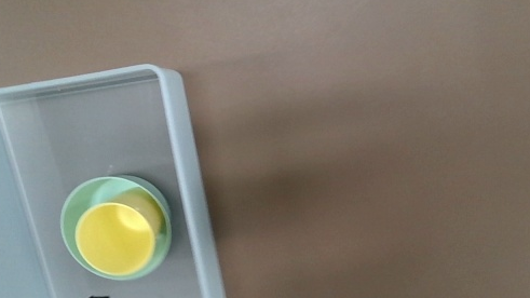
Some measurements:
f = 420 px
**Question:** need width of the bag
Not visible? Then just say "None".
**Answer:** None

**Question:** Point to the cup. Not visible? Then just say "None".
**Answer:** <114, 239>

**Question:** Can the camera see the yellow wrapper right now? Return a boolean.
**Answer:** False

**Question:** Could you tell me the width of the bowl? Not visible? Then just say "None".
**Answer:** ~12 cm.

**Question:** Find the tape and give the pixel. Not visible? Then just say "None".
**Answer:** None

